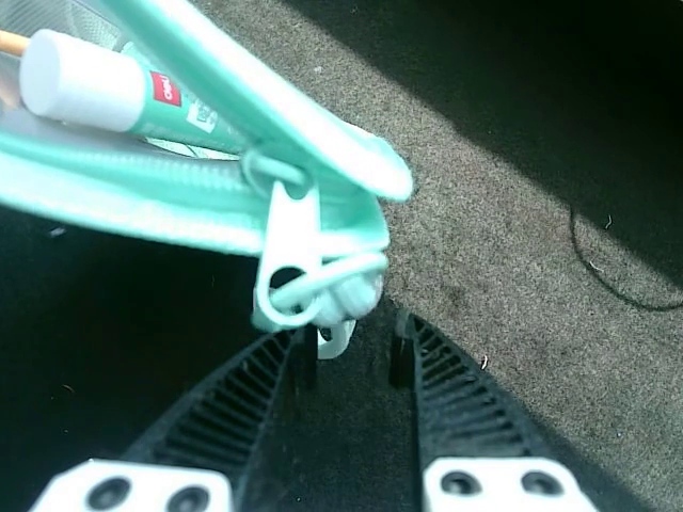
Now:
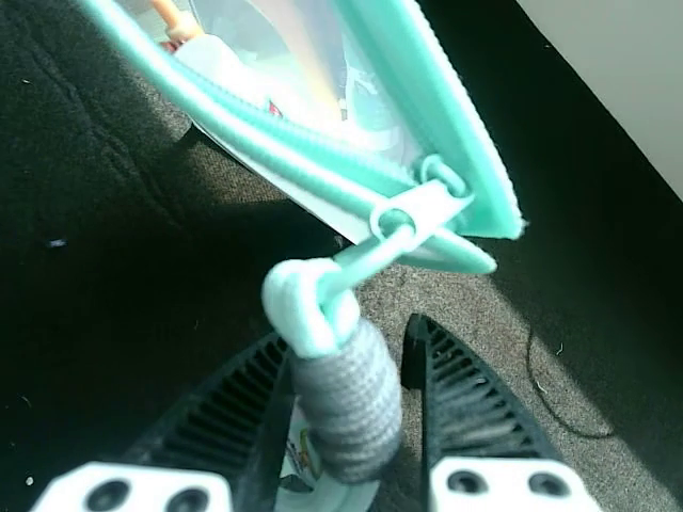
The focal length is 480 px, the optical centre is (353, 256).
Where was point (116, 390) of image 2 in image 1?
[150, 361]
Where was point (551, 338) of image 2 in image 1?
[596, 213]
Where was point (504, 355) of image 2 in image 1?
[546, 242]
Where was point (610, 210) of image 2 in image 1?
[635, 59]
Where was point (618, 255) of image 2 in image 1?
[655, 106]
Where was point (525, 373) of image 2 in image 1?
[574, 256]
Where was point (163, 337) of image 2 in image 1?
[183, 300]
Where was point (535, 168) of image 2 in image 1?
[538, 34]
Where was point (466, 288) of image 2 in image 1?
[488, 180]
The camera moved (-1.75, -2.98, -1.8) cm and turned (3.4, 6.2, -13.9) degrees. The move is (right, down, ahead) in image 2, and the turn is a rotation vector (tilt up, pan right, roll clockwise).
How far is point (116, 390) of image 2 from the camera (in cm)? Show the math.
Match in image 1: (150, 361)
Lens distortion: small
With the camera's turn undone = (150, 361) rotated by (-3.4, -6.2, 13.9) degrees = (58, 336)
Disparity in x = 58 − 116 = -58 px
Pixels from centre = 58 − 353 = -295 px
Depth = (focal length × move right − pixels from centre × move ahead) / disparity = (480 × (-1.75) − (-295) × (-1.8)) / (-58) = (-840 − 531) / (-58) = -1371 / (-58) = 23.6 cm
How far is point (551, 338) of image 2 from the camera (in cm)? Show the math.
Match in image 1: (596, 213)
Lens distortion: small
With the camera's turn undone = (596, 213) rotated by (-3.4, -6.2, 13.9) degrees = (534, 293)
Disparity in y = 293 − 338 = -45 px
Pixels from centre = 293 − 256 = 37 px
Depth = (focal length × move down − pixels from centre × move ahead) / disparity = (480 × (-2.98) − 37 × (-1.8)) / (-45) = (-1430.4 − (-66.6)) / (-45) = -1363.8 / (-45) = 30.3 cm
